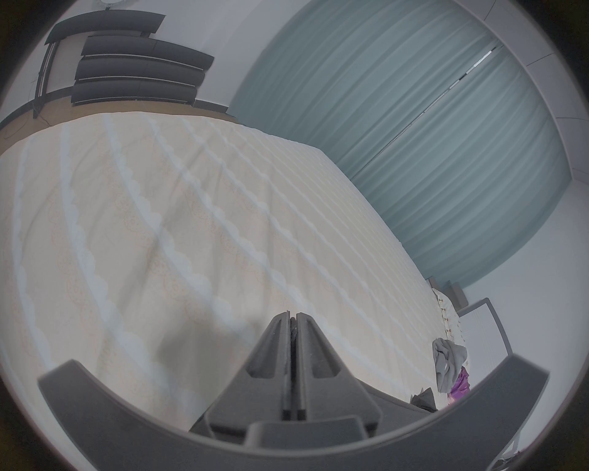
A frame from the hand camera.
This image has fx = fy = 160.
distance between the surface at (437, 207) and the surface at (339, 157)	97 cm
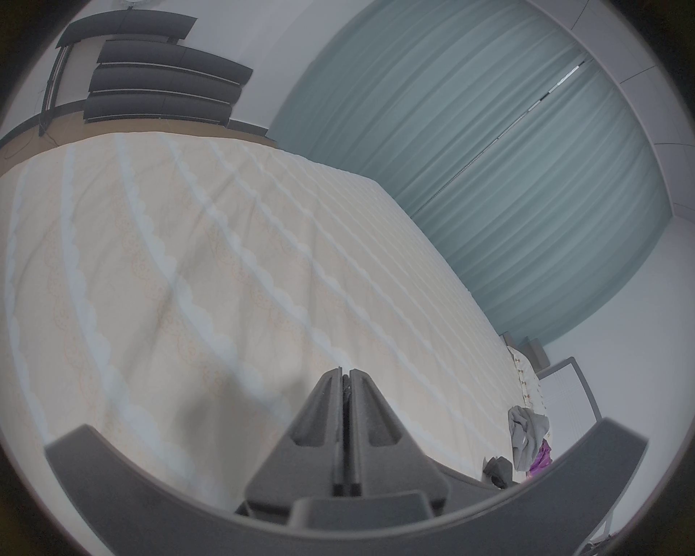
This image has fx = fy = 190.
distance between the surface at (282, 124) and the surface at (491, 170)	189 cm
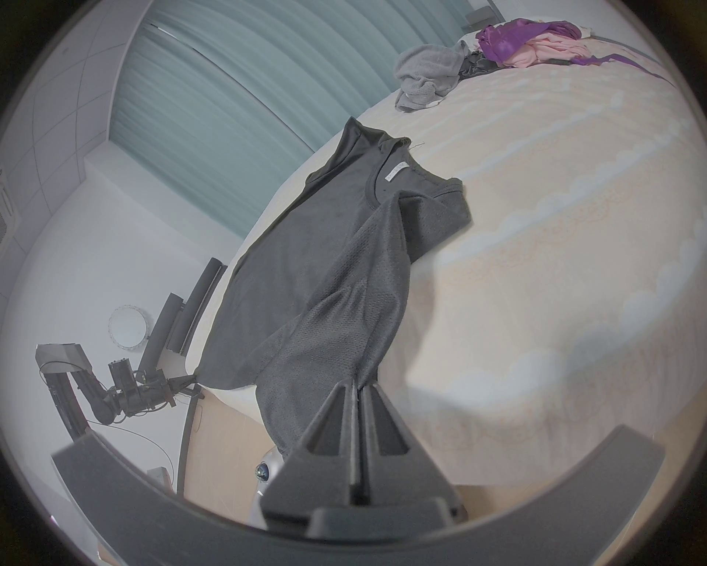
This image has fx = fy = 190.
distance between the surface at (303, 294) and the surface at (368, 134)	31 cm
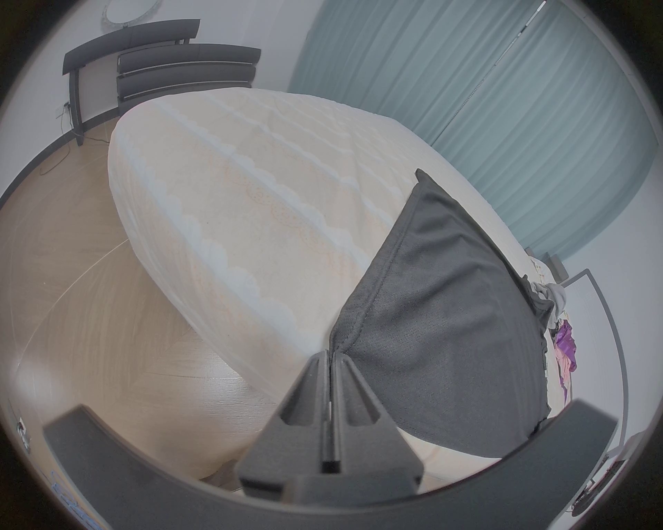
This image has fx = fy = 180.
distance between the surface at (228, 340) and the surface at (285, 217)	10 cm
